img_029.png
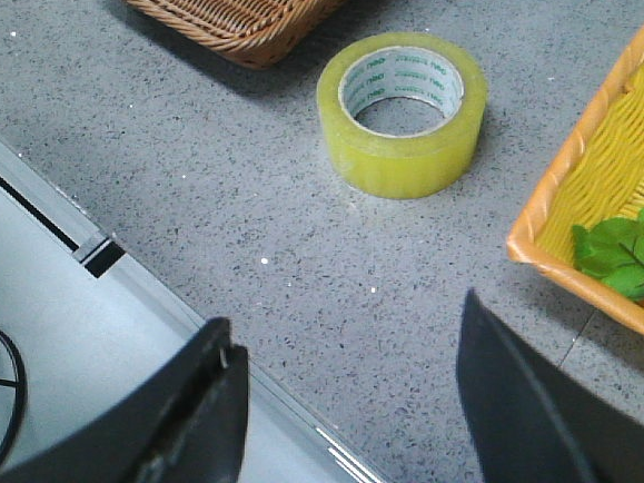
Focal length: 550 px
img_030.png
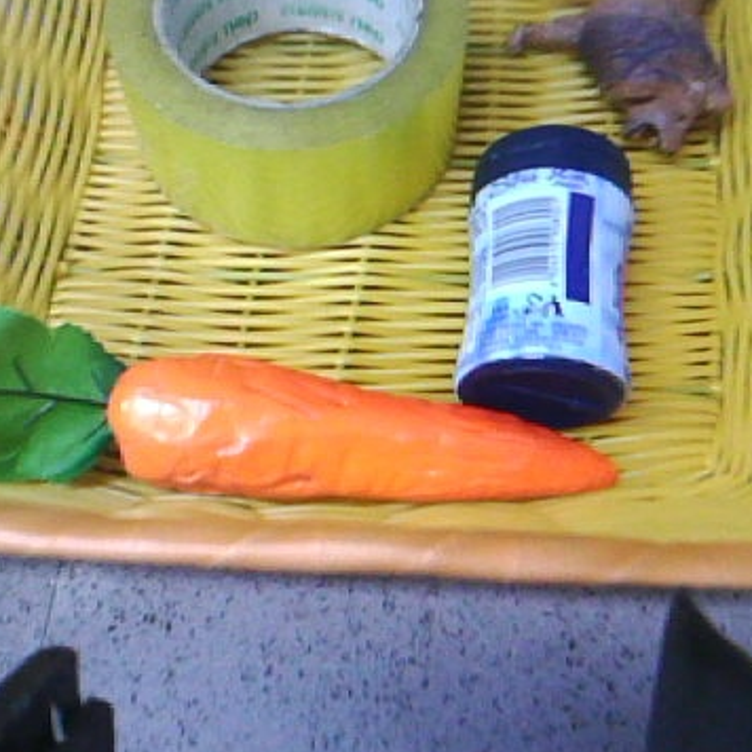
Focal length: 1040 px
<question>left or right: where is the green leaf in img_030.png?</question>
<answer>left</answer>
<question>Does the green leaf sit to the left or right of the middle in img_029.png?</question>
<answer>right</answer>
